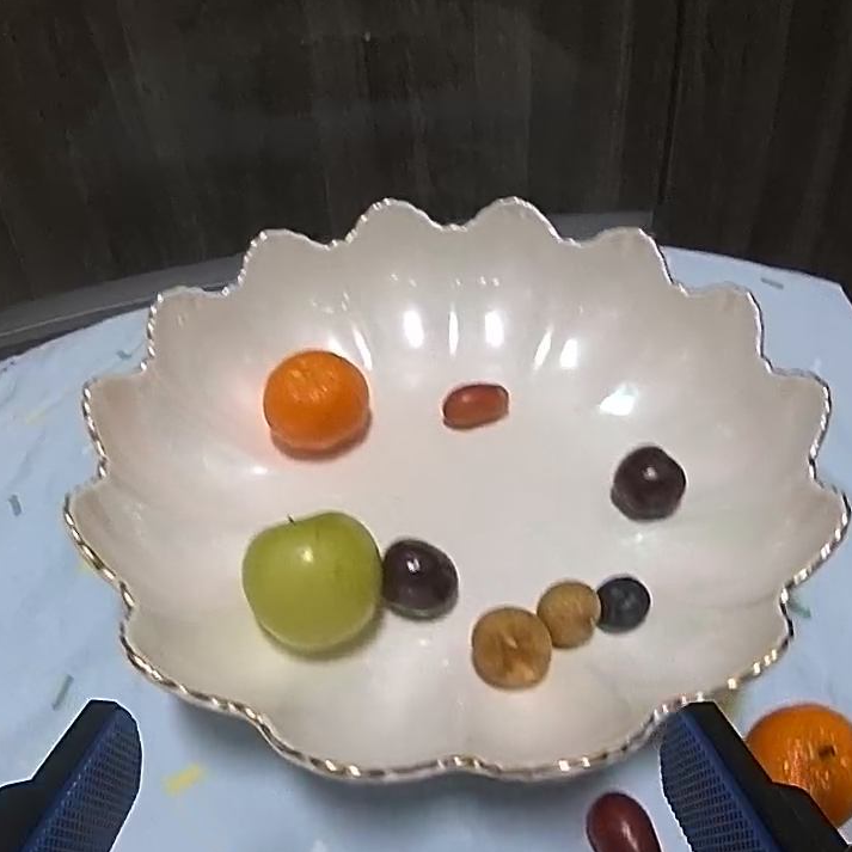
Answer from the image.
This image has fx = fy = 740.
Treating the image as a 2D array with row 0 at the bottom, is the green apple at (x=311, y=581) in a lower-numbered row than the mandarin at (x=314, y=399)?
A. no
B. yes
B. yes
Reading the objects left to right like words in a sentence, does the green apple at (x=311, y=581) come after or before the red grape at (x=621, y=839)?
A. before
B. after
A. before
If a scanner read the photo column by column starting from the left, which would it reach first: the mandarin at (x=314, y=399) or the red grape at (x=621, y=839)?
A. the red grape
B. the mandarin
B. the mandarin
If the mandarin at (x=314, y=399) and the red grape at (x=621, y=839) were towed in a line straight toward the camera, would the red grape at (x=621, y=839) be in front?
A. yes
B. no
A. yes
